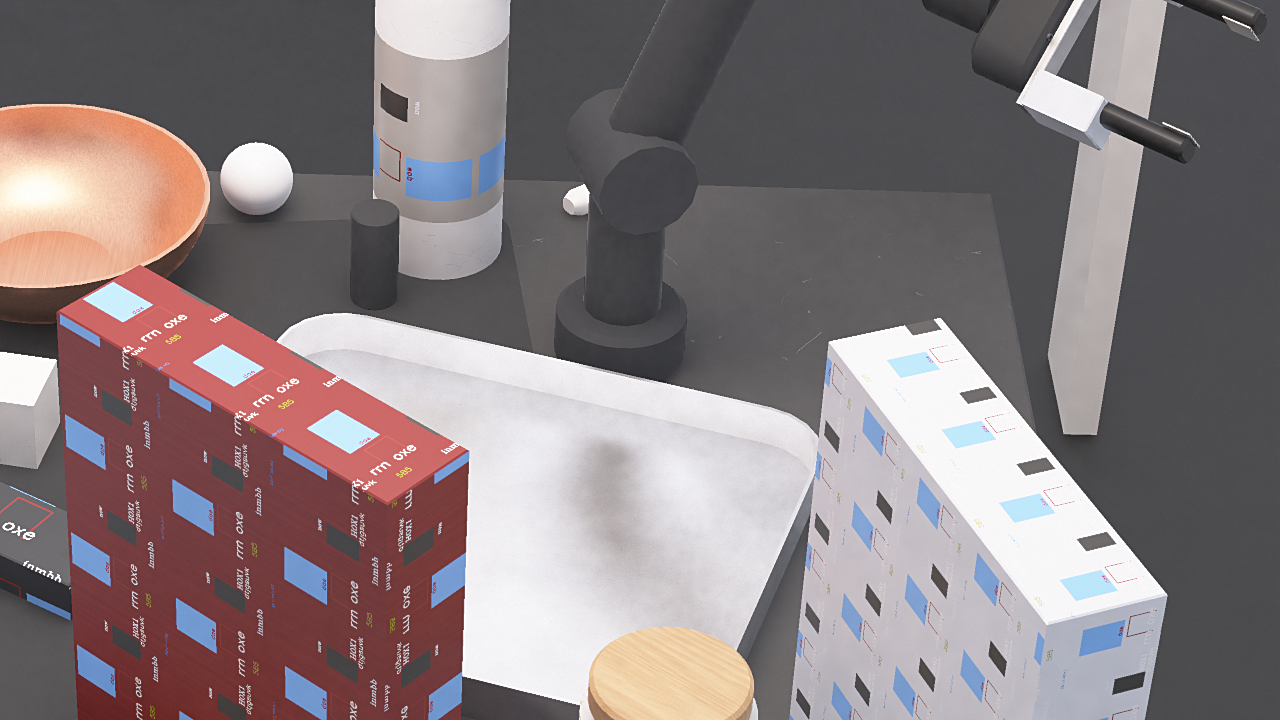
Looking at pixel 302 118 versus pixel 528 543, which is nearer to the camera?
pixel 528 543

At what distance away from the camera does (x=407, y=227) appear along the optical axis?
6.790 ft

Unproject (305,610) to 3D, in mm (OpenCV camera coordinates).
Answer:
(-146, 109, 1562)

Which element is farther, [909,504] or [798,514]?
[798,514]

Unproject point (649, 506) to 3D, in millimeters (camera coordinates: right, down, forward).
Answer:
(5, 79, 1923)

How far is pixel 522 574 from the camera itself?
1.871m

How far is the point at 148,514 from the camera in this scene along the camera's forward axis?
1609mm

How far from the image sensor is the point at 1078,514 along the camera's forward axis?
1466 millimetres

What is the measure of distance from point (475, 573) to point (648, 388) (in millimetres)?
169

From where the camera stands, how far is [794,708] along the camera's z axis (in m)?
1.676

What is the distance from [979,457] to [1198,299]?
2289 millimetres

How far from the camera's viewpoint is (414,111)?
6.631 ft

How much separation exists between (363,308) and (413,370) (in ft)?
0.225

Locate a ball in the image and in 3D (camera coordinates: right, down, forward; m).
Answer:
[256, 178], at (-0.225, -0.106, 2.102)

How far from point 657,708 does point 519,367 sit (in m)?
0.453

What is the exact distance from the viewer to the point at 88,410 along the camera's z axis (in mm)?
1604

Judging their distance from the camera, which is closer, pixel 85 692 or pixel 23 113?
pixel 85 692

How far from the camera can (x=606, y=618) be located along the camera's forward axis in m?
1.846
